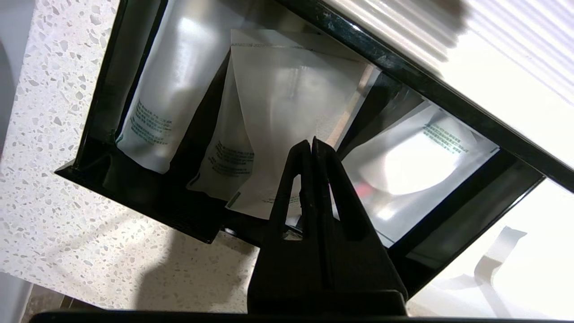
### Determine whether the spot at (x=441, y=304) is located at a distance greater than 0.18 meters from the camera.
yes

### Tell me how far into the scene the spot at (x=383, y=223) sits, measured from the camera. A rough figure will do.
The spot at (x=383, y=223) sits about 0.19 meters away.

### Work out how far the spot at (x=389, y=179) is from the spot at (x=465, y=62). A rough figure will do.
Approximately 0.08 meters.

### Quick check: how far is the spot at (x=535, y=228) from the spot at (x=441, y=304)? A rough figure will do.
approx 0.20 meters

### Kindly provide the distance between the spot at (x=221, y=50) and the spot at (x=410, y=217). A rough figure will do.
I'd say 0.15 meters.

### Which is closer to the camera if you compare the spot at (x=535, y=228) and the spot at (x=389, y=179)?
The spot at (x=389, y=179) sits closer.

